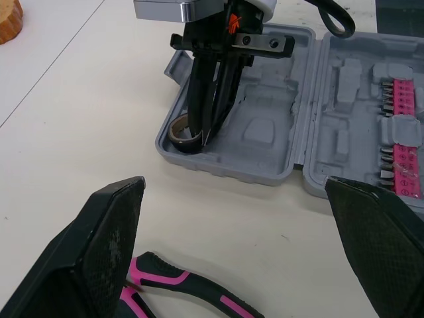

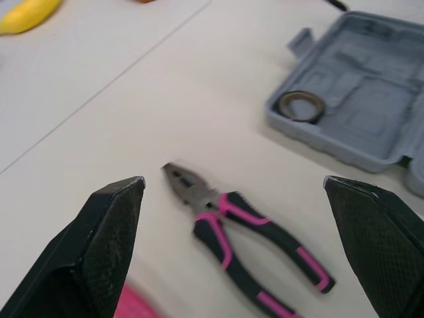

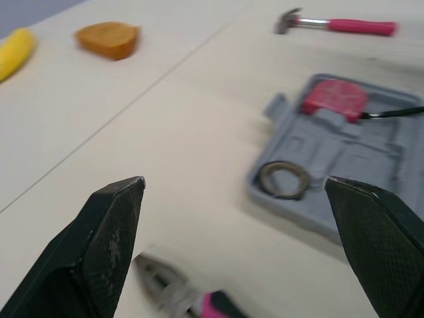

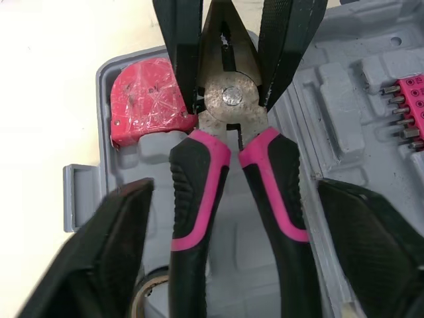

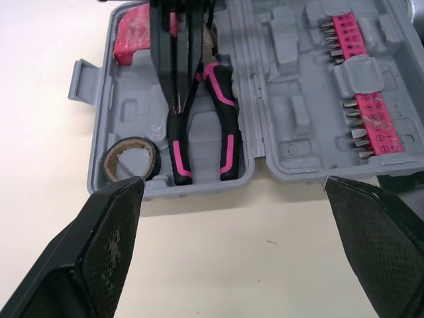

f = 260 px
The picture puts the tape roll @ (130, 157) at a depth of 20.2 cm.
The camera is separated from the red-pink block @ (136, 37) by 23.3 cm.
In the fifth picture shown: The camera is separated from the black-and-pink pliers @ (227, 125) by 18.8 cm.
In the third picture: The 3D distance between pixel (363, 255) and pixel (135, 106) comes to 32.1 cm.
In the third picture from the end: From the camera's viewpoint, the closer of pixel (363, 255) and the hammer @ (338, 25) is pixel (363, 255).
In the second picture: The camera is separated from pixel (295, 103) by 25.9 cm.
